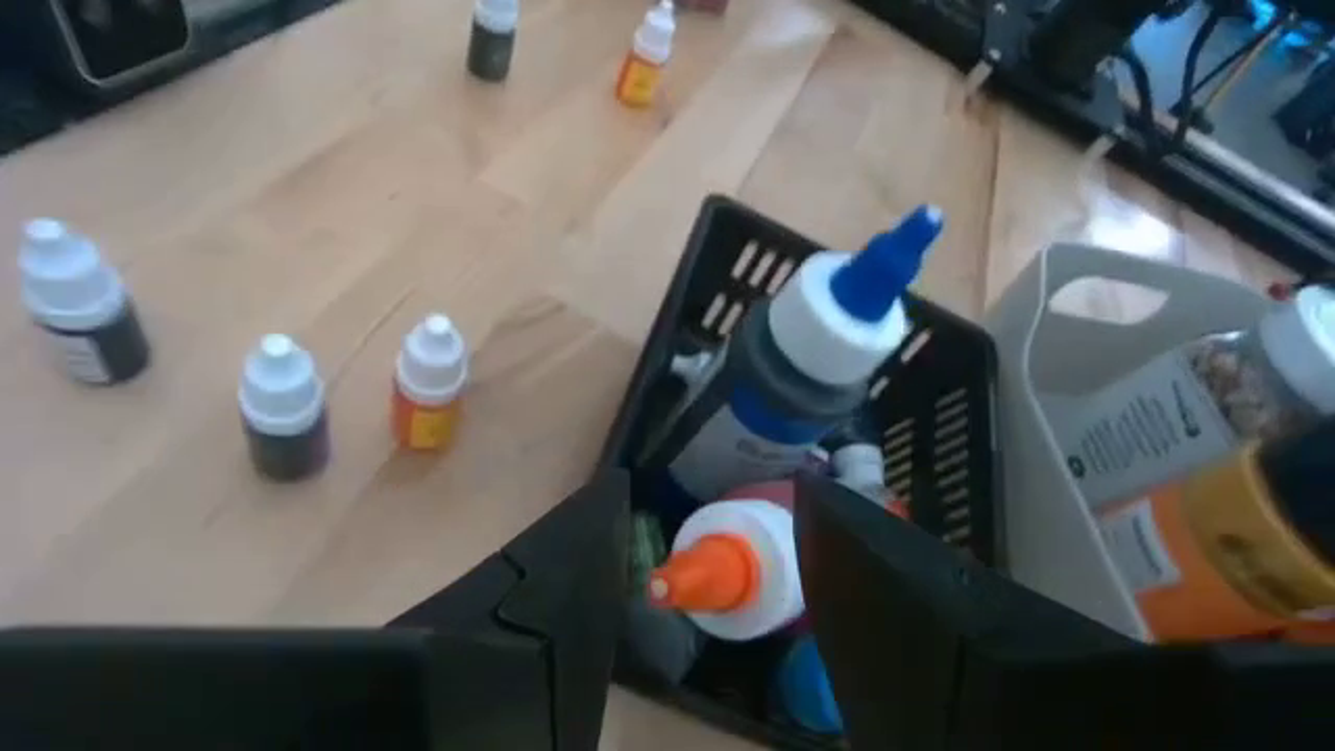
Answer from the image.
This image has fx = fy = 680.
**I need the length of the blue nozzle at (872, 278).**
About 2.6 centimetres.

**In the real world, how wide is the blue nozzle at (872, 278)?**
About 1.1 centimetres.

**Judging from the image, how far is the small dark bottle at (284, 420) from the blue nozzle at (872, 278)?**
About 13.5 centimetres.

**Distance from camera: which is greater, the black basket at (933, 384) or the blue nozzle at (872, 278)?**
The black basket.

